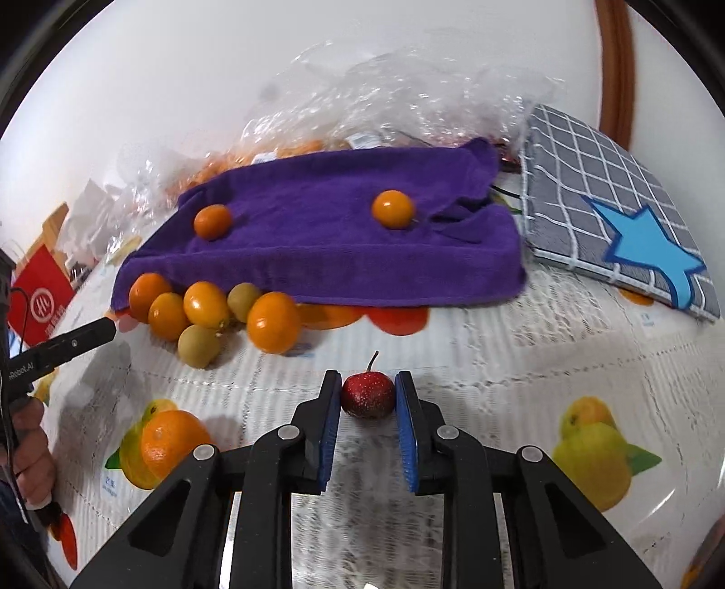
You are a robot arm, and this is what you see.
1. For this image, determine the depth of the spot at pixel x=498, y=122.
approx. 25.8 cm
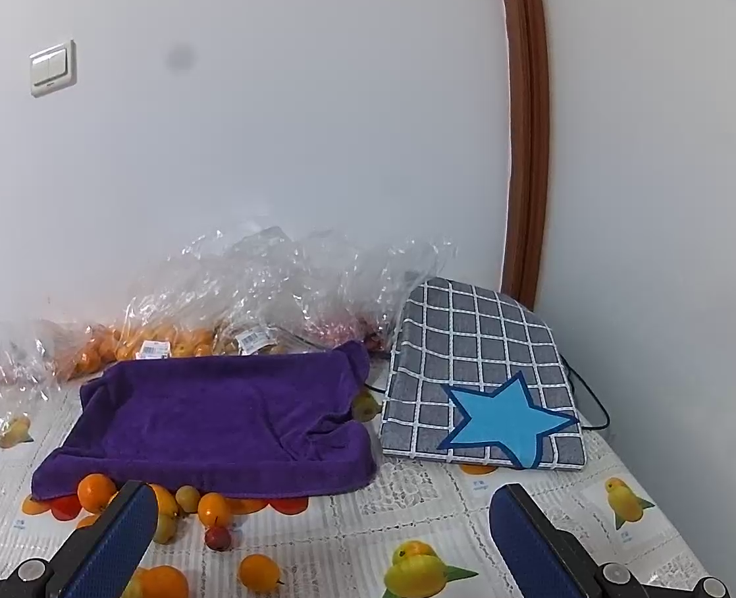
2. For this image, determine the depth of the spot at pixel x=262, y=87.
approx. 57.5 cm
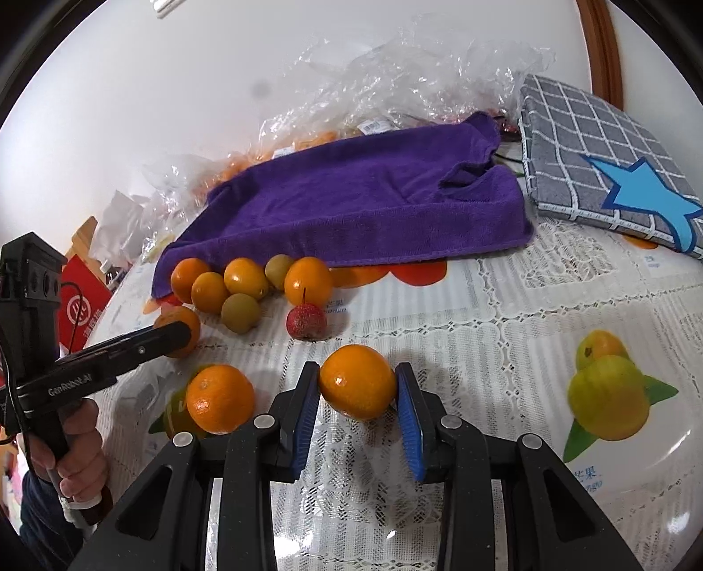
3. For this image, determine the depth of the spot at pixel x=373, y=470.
approx. 9.8 cm
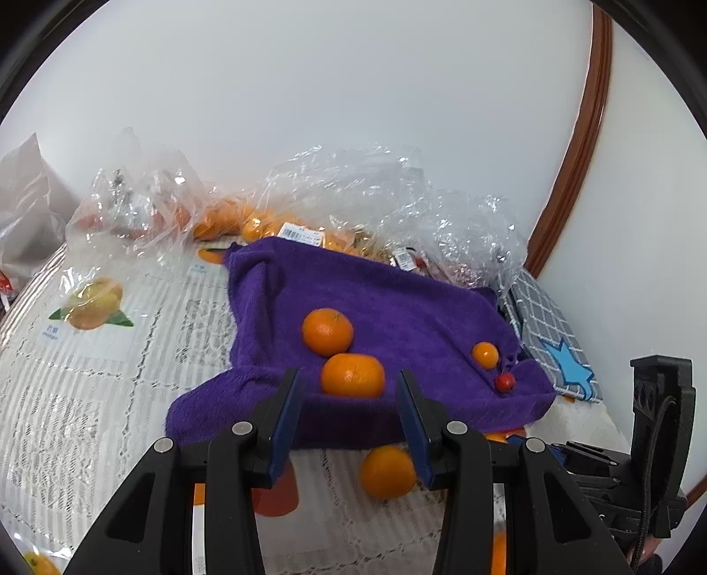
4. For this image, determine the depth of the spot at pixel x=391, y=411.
approx. 15.8 cm
